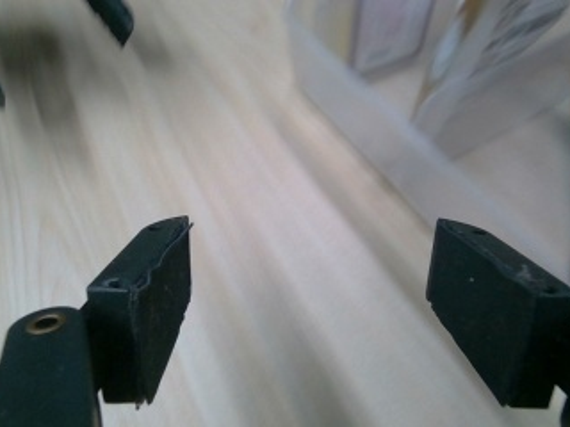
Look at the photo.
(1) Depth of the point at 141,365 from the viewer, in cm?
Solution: Approximately 6.8 cm
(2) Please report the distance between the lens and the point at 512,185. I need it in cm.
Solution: Approximately 20.3 cm
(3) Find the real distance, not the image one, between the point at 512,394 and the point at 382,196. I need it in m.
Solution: Approximately 0.134 m
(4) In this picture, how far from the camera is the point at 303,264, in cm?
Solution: Approximately 18.0 cm
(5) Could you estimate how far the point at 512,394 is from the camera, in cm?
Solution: Approximately 7.4 cm
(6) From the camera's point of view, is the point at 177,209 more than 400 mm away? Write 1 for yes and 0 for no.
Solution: 0
